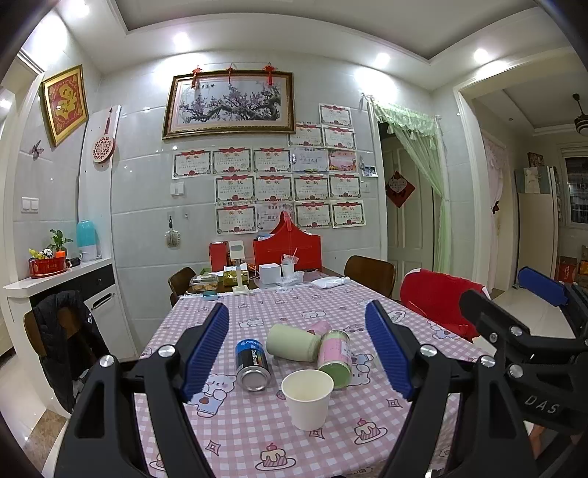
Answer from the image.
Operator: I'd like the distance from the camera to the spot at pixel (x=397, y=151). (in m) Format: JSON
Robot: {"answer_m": 2.283}
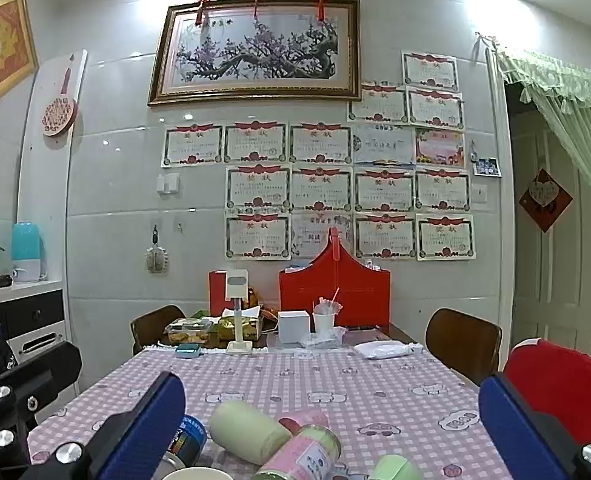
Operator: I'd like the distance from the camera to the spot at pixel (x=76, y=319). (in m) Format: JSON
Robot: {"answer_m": 1.574}
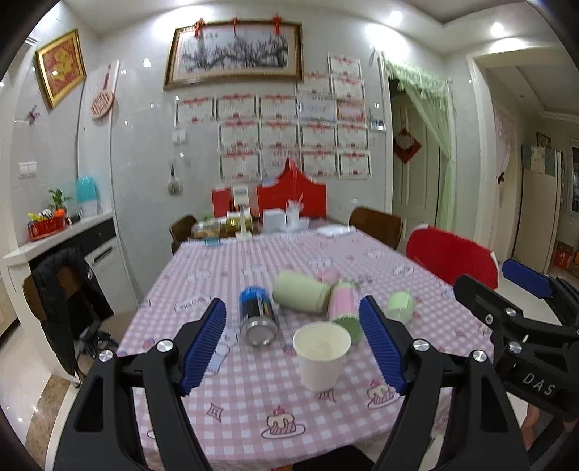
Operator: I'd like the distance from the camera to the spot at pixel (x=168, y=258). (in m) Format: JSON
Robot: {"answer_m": 1.428}
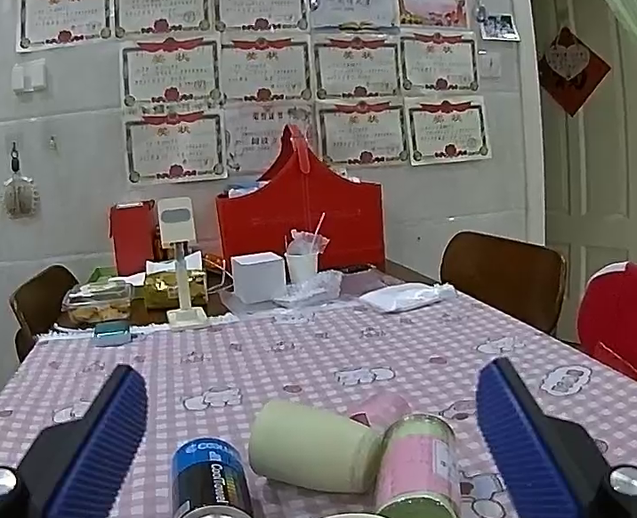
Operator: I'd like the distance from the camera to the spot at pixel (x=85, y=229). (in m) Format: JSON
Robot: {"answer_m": 1.421}
